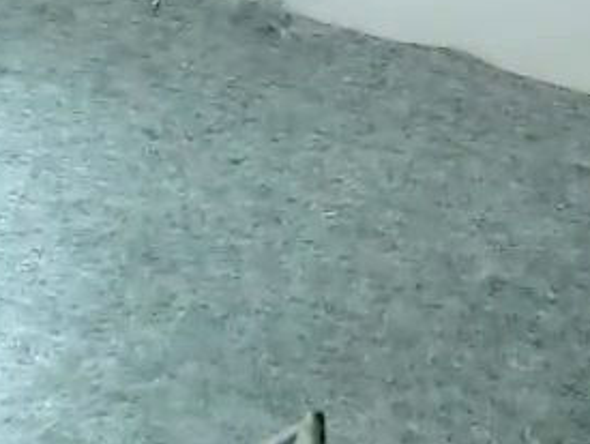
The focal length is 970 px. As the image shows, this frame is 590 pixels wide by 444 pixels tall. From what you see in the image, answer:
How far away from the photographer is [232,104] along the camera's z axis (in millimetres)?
478

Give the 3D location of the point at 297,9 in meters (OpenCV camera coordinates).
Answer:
(0.002, -0.125, 0.586)

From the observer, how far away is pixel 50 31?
1.692 ft

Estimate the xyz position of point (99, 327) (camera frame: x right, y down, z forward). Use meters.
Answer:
(-0.069, 0.038, 0.358)

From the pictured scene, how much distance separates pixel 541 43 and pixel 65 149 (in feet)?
0.87

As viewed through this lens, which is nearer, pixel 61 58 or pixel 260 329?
pixel 260 329

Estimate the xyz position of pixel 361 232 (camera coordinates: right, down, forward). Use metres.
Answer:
(0.028, 0.004, 0.409)

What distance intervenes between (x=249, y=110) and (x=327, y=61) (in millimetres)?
61

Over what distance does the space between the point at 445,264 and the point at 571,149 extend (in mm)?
114

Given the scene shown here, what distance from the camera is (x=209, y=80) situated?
0.49 m

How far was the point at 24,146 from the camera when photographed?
441 millimetres

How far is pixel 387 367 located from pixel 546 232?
112mm

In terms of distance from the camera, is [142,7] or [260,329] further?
[142,7]

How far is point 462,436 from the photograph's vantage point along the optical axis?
0.32m

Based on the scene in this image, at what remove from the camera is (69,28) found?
51.9 centimetres

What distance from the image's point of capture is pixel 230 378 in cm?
34.2

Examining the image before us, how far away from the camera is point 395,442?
0.32m

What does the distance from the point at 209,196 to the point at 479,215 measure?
11.7 cm

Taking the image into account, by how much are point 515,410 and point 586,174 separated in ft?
0.52

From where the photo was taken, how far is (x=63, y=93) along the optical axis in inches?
18.70
